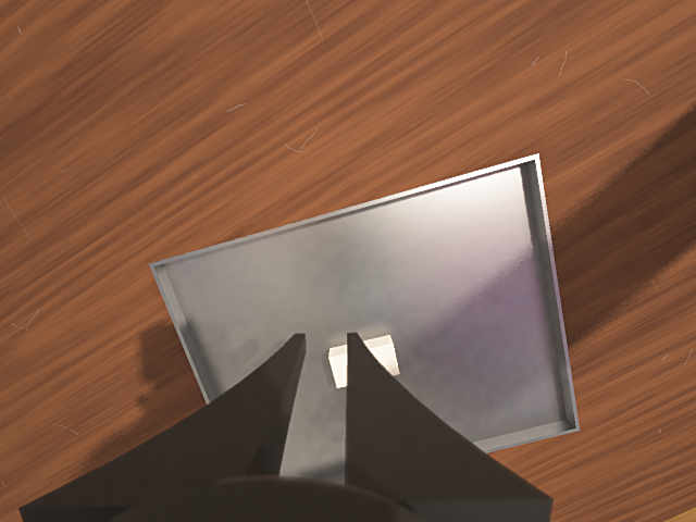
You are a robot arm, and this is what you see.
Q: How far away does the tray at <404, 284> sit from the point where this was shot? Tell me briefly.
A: The tray at <404, 284> is at a depth of 22.3cm.
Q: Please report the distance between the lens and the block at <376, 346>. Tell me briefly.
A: From where the picture was taken, the block at <376, 346> is about 21.7cm away.
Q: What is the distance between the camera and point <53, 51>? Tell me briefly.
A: In camera coordinates, point <53, 51> has a depth of 19.4cm.
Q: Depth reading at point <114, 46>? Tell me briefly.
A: Along the camera's viewing axis, point <114, 46> is 19.4cm out.
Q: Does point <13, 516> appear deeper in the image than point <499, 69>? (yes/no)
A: Yes
